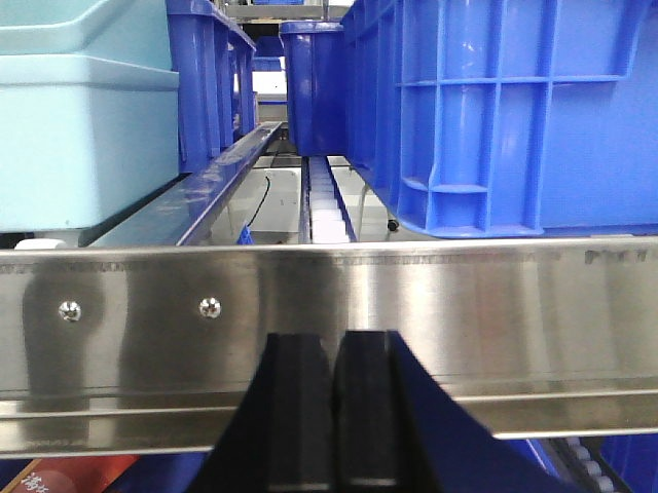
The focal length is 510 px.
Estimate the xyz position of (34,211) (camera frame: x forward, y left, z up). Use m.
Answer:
(0.297, 0.170, 0.011)

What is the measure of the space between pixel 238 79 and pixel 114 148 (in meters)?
0.477

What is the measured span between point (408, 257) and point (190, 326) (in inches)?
3.81

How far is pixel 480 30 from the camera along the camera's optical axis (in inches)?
9.81

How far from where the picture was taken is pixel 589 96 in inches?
10.28

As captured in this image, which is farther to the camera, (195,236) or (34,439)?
(195,236)

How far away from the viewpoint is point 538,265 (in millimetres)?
217

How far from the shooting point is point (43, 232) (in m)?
0.307

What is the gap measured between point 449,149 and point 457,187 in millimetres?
20

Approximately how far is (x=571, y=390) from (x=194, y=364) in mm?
167

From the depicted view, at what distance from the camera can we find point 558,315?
221 mm

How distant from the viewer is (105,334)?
20.5 cm

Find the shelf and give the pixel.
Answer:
(452, 308)

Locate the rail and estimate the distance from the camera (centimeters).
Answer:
(329, 298), 21.5 centimeters

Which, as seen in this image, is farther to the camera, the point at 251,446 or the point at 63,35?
the point at 63,35

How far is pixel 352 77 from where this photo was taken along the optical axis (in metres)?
0.578

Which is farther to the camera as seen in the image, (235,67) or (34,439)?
(235,67)

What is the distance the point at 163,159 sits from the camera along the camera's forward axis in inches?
18.03

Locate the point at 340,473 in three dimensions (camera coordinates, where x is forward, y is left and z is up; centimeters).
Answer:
(7.2, -0.2, -3.5)
